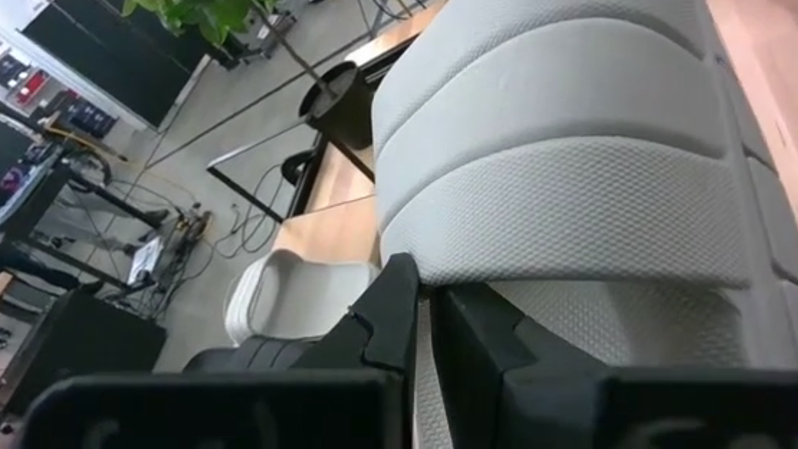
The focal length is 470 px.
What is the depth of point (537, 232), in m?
0.087
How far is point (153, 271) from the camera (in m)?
2.993
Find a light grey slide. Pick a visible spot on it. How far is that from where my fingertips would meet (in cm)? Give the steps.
Where the fingertips would meet: pixel (421, 276), depth ≈ 11.0 cm
Light grey slide: pixel (580, 189), depth ≈ 8.7 cm
Ahead = object depth - fingertip depth = 8.7 - 11.0 = -2.3 cm
Right of the fingertips ≈ 2.8 cm
Down from the fingertips ≈ -2.0 cm
Distance = √(ahead² + right² + down²) = √((-2.3)² + 2.8² + (-2.0)²) = 4.1 cm
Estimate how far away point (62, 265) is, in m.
3.052
